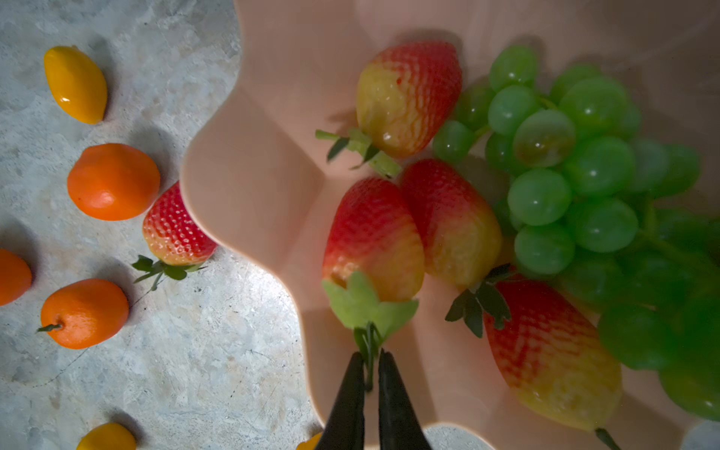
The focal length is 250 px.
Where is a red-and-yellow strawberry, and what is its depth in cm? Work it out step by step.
Location: (558, 369)
Opposite edges: (519, 398), (590, 322)
Size in the image = √((590 − 519)² + (398 − 322)²) = 104 px
Real size ≈ 3.6 cm
Depth = focal length × real size / size in the image = 250 × 3.6 / 104 = 8.7 cm
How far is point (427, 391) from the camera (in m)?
0.104
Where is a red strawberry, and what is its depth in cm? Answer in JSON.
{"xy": [456, 221], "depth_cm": 10.8}
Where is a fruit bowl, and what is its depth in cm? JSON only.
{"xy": [261, 186], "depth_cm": 10.5}
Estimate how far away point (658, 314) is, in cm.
7.9
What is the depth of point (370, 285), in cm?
8.9
